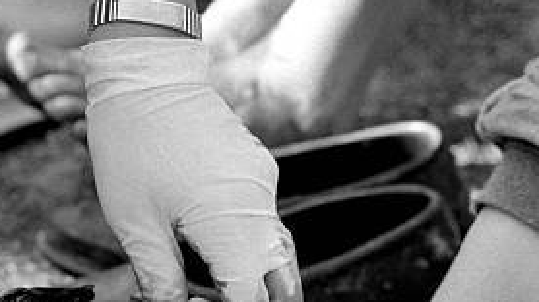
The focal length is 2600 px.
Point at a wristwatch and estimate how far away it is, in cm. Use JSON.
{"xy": [146, 14], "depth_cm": 116.1}
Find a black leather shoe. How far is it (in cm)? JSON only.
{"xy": [295, 184], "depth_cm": 148.9}
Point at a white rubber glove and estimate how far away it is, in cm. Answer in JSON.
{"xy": [194, 204], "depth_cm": 114.3}
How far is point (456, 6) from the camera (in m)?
1.908
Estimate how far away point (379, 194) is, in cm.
143.6
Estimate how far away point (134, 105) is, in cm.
115.8
